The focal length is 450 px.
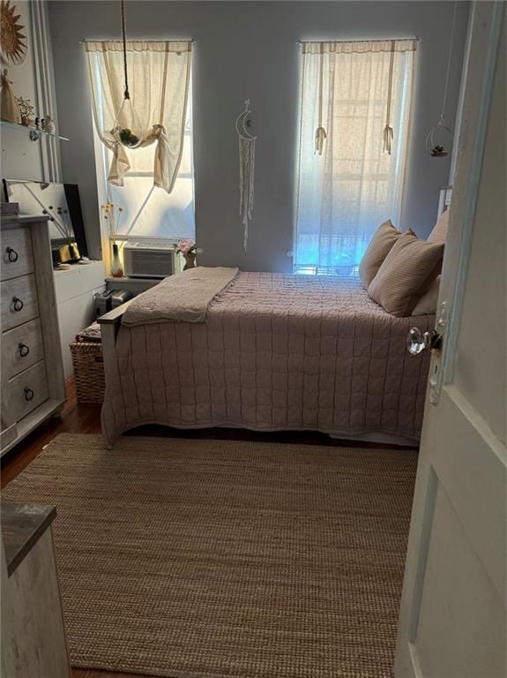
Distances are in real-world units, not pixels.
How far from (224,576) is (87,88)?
385cm

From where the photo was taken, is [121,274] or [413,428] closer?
[413,428]

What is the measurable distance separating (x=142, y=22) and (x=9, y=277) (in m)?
2.69

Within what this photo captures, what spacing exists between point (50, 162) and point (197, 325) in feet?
7.80

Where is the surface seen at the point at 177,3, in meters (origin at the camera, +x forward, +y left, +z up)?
(3.55, 0.59, 2.63)

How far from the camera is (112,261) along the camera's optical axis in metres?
4.24

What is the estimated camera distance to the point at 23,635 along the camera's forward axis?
2.65ft

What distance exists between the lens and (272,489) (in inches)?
80.0

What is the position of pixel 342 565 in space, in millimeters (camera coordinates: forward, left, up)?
(1610, -317, -804)

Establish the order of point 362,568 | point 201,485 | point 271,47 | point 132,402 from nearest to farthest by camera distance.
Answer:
point 362,568, point 201,485, point 132,402, point 271,47

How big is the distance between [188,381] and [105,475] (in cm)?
61

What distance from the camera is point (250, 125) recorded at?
12.3ft

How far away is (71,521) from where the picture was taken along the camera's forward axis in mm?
1819

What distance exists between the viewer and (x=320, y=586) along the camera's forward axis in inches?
59.9

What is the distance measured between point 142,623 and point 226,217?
3.22 m

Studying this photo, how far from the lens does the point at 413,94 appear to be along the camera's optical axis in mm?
3504

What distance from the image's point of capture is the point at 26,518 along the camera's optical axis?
33.4 inches

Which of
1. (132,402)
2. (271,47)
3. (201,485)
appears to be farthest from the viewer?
(271,47)

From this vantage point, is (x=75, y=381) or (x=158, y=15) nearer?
(x=75, y=381)

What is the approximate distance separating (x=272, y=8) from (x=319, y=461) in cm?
339

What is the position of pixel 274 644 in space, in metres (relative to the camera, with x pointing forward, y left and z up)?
(1.33, -0.06, -0.89)

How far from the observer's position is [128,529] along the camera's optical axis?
1.78 meters

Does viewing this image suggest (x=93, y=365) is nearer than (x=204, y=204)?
Yes
